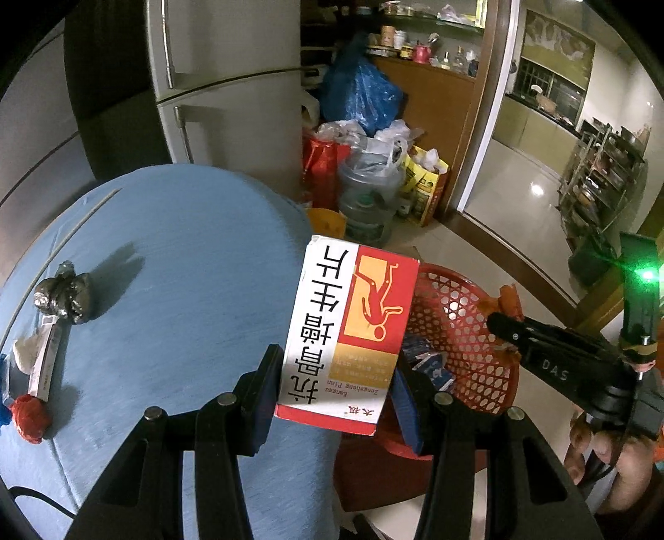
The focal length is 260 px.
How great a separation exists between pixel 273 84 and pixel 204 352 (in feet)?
2.820

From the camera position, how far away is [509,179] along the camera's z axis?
179.1 centimetres

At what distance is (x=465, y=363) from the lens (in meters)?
0.326

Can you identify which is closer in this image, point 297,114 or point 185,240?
point 185,240

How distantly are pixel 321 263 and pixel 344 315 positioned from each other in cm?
2.2

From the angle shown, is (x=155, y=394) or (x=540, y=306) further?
(x=540, y=306)

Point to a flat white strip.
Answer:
(46,362)

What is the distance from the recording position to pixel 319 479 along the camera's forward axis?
13.8 centimetres

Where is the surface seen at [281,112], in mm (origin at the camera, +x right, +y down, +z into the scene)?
(-178, -613, 749)

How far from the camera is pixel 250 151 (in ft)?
2.564

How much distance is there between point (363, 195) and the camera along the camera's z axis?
89.4 cm

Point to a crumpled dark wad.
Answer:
(67, 297)

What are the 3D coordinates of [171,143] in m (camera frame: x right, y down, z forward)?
(-0.483, -0.424, 0.572)

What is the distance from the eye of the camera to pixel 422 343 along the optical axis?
36.7cm

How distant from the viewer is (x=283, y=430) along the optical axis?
0.157 m

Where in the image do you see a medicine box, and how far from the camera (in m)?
(349, 332), 0.097 m

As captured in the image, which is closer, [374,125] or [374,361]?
[374,361]

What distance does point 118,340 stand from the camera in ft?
0.609

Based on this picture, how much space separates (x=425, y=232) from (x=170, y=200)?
3.758 feet

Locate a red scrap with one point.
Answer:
(31, 418)

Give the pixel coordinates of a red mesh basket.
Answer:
(465, 332)

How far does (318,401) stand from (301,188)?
3.576 ft
